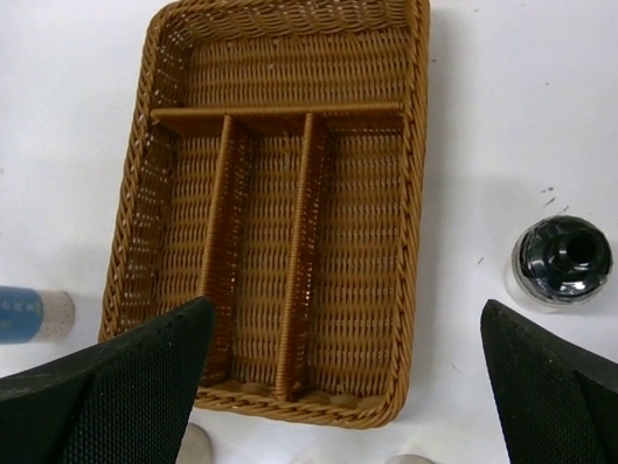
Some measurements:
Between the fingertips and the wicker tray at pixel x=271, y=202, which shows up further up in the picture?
the wicker tray at pixel x=271, y=202
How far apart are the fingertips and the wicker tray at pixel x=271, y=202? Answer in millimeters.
333 millimeters
